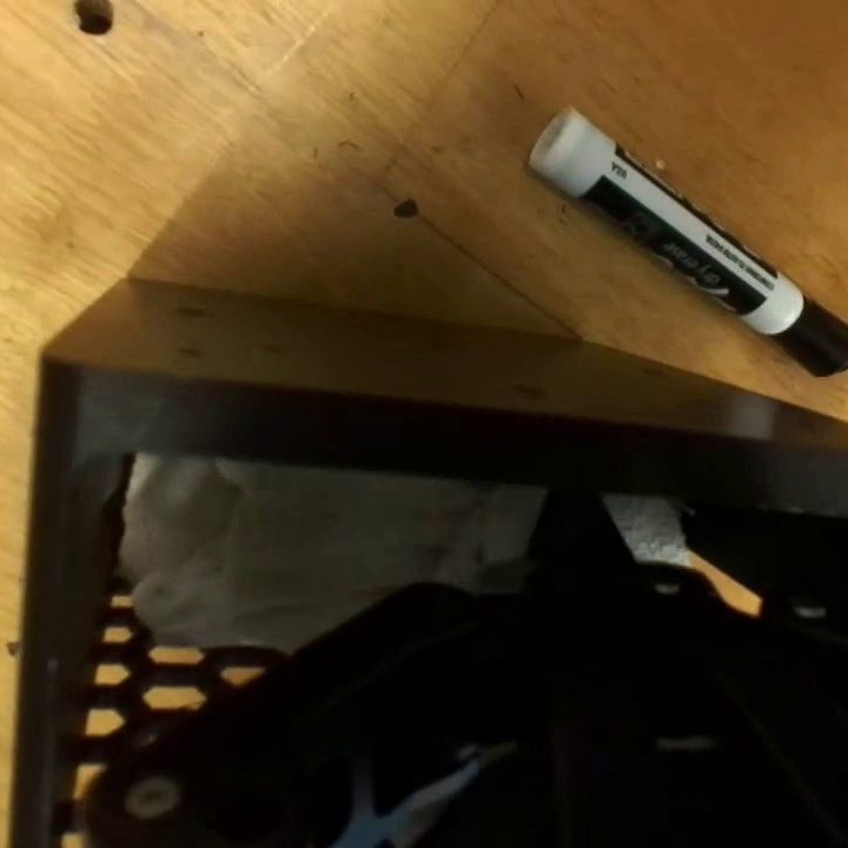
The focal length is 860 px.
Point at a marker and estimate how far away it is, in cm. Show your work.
Position in the image: (578, 160)
Edges: (678, 272), (715, 225)
Size in the image = √((715 - 678)² + (272 - 225)²) = 60 px
Real size ≈ 1.6 cm
Distance from the camera = focal length · real size / size in the image = 860 · 1.6 / 60 = 22.9 cm
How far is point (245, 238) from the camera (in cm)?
23.0
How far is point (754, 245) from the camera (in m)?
0.264
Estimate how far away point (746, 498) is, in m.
0.127
